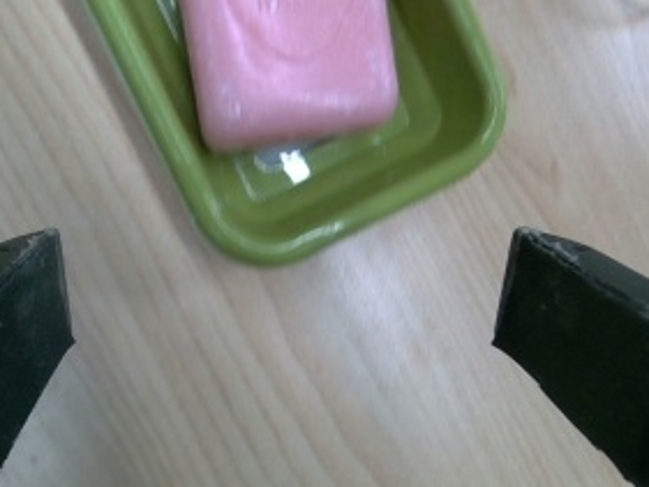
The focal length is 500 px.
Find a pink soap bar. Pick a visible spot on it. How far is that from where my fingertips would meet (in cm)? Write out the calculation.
Where the fingertips would meet: pixel (295, 266), depth ≈ 11.2 cm
Pink soap bar: pixel (285, 19), depth ≈ 12.2 cm
Forward = object depth − fingertip depth = 12.2 − 11.2 = 1.0 cm
Right of the fingertips ≈ -0.2 cm
Down from the fingertips ≈ -6.0 cm
Straight-line distance = √(forward² + right² + down²) = √(1.0² + (-0.2)² + (-6.0)²) = 6.1 cm
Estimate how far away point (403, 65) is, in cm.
14.8
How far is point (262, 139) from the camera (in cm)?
12.8
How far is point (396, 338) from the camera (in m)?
0.17
